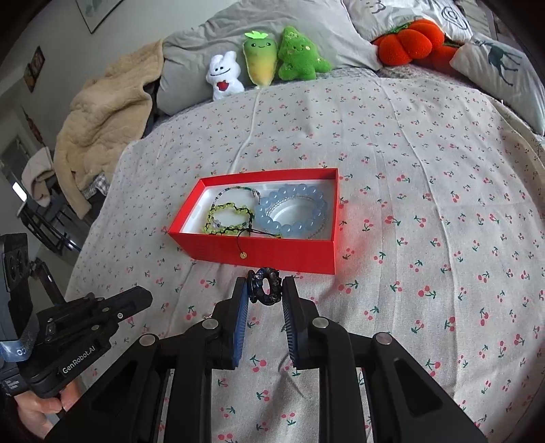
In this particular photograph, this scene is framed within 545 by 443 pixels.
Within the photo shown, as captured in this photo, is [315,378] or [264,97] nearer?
[315,378]

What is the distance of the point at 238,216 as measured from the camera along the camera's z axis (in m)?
0.229

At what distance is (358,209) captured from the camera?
0.227 meters

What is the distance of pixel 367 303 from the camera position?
162mm

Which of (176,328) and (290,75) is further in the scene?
(290,75)

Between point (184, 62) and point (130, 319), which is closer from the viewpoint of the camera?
point (130, 319)

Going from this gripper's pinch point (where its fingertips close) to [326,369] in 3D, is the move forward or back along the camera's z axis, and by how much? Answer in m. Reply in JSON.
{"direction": "back", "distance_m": 0.078}

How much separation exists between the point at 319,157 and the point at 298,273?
0.583ft

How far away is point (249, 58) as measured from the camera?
19.53 inches

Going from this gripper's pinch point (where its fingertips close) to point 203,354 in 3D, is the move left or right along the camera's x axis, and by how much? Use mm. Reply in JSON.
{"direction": "left", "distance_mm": 22}

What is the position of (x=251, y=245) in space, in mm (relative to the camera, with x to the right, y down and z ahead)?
(-14, 14, 189)

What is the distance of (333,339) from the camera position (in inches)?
2.54

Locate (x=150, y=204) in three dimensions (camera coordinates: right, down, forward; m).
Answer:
(-0.236, -0.051, 0.377)

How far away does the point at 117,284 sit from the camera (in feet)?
0.909

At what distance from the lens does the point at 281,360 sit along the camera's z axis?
6.16 inches

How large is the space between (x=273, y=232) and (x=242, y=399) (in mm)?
158

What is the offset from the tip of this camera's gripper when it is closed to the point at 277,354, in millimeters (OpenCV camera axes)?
(8, 73, 32)

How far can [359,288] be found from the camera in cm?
17.1

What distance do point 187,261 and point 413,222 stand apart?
0.911 ft

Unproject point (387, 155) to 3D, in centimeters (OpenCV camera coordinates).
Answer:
(17.3, -10.6, 25.0)

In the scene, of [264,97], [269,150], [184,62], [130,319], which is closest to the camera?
[130,319]

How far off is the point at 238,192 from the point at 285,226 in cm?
9.0

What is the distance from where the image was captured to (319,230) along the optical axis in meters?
0.183

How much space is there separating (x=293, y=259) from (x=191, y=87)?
0.824 metres

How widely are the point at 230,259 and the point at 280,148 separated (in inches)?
8.03

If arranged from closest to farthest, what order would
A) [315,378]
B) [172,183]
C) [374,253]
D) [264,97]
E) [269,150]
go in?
[315,378], [374,253], [269,150], [172,183], [264,97]

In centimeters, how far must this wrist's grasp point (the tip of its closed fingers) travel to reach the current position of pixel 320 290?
8.2
